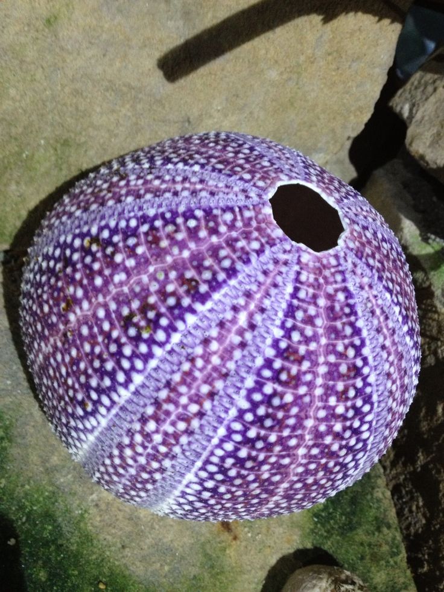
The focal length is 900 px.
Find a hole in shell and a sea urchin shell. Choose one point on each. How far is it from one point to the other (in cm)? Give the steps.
Hole in shell: pixel (306, 216), depth ≈ 23.1 cm
Sea urchin shell: pixel (219, 328), depth ≈ 22.1 cm
Difference in the image plane ≈ 3.6 cm
Depth difference = 23.1 − 22.1 = 1.0 cm
Total distance = √(difference in the image plane² + depth difference²) = √(3.6² + 1.0²) = 3.7 cm
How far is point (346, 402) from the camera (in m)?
0.230
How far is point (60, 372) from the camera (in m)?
0.238
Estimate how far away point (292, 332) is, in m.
0.223
